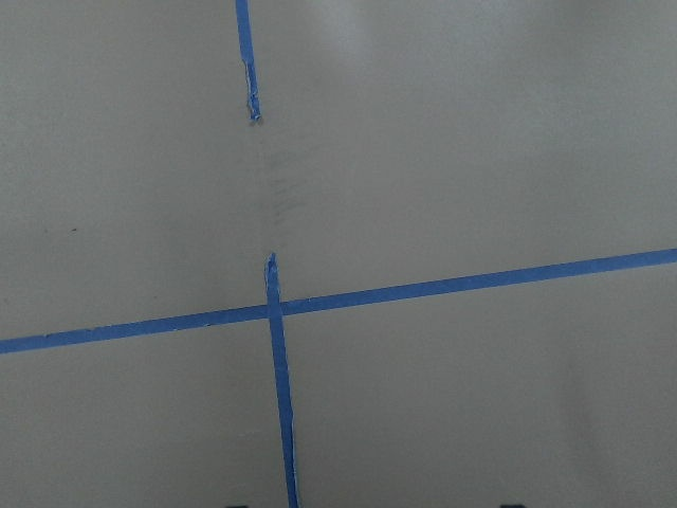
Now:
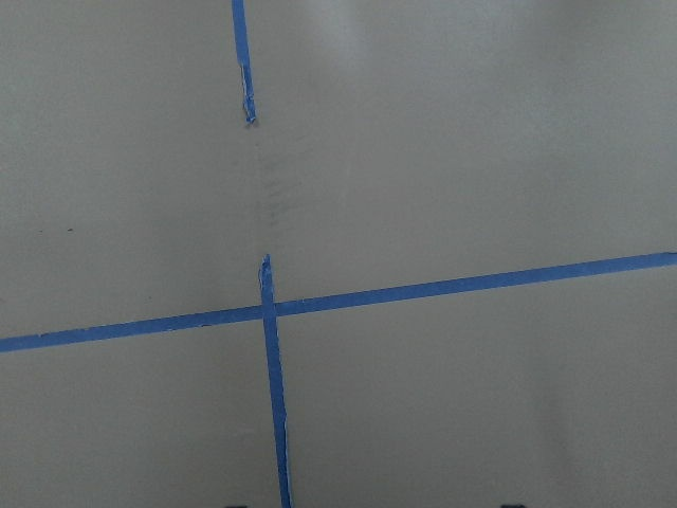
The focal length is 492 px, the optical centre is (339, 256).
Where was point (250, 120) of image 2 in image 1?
[254, 117]
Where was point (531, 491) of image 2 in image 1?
[541, 491]
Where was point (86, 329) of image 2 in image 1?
[91, 330]
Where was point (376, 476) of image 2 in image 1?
[384, 476]
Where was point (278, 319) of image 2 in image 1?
[285, 318]
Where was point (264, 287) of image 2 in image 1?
[270, 286]
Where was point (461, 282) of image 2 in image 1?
[469, 279]
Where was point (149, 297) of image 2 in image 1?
[154, 297]
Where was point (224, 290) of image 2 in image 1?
[230, 289]
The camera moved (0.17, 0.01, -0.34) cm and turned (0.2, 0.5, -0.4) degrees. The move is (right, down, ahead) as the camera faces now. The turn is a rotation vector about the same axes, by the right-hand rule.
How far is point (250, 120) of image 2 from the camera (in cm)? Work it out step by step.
Match in image 1: (254, 117)
Lens distortion: small
With the camera's turn undone = (254, 117) rotated by (-0.2, -0.5, 0.4) degrees = (251, 118)
Disparity in y = 118 − 120 = -2 px, too small to triangulate
Depth ≈ 39.0 cm
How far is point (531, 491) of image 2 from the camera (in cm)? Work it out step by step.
Match in image 1: (541, 491)
Lens distortion: small
With the camera's turn undone = (541, 491) rotated by (-0.2, -0.5, 0.4) degrees = (535, 494)
Disparity in x = 535 − 531 = 4 px, too small to triangulate
Depth ≈ 33.6 cm
